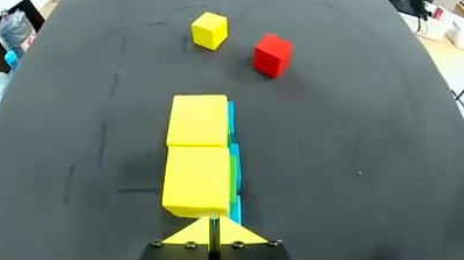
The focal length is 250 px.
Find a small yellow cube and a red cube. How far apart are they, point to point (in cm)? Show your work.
Small yellow cube: at (198, 125), depth: about 12.8 cm
Red cube: at (274, 50), depth: about 23.7 cm
Gap in the image plane: about 10.3 cm
Depth gap = 23.7 - 12.8 = 10.9 cm
Total distance = sqrt(gap in the image plane^2 + depth gap^2) = sqrt(10.3^2 + 10.9^2) = 15.0 cm
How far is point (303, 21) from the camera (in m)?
0.31
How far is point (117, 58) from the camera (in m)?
0.29
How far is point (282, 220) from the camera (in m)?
0.18
